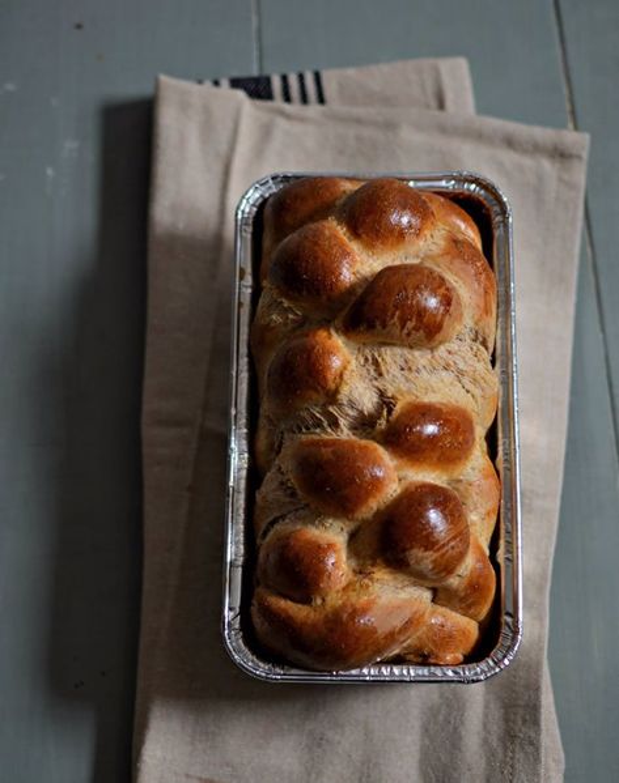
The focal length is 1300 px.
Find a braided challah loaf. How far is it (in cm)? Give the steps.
Position in the image: (373, 425)
Edges: (373, 182), (373, 660)
Size in the image = 660 − 182 = 478 px
Actual size ≈ 19.4 cm
Distance from the camera = focal length × actual size ÷ size in the image = 1300 × 19.4 ÷ 478 = 52.8 cm
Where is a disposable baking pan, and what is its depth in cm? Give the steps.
Position in the image: (501, 450)
Edges: (364, 681), (391, 175)
Size in the image = √((391 − 364)² + (681 − 175)²) = 507 px
Actual size ≈ 21.8 cm
Distance from the camera = focal length × actual size ÷ size in the image = 1300 × 21.8 ÷ 507 = 55.9 cm
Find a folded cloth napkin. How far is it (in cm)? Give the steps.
Position in the image: (193, 430)
Edges: (313, 781), (350, 69)
Size in the image = √((350 − 313)² + (781 − 69)²) = 713 px
Actual size ≈ 33.4 cm
Distance from the camera = focal length × actual size ÷ size in the image = 1300 × 33.4 ÷ 713 = 60.9 cm
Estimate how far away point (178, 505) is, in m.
0.60
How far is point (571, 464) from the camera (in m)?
0.62
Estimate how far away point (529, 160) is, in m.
0.64
